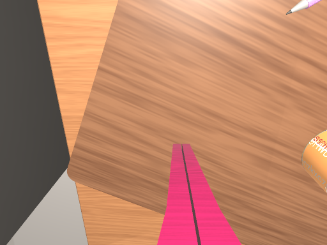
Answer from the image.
How far back from the lens is the surface at [293, 17] (cm)? Just the number.
Answer:
17.7
How far off is the surface at [261, 166] from whoever took this picture (cm)? Just the number.
Answer:
23.9
How far is the surface at [88, 211] from me, looking through this camera (cm)? Just the number.
Answer:
28.5
How far off is the surface at [72, 72] from whoever took this picture (cm)? Just the number.
Answer:
20.8
What is the true 3D distance from the surface at [72, 72] to the surface at [261, 166] (cm)? Just the number.
Answer:
23.1
In this picture, how far from the camera is the surface at [244, 83] (cm)? Just the number.
Answer:
20.1
Who's farther from the camera here, the surface at [35, 212] or the surface at [258, 156]?
Answer:
surface at [35, 212]
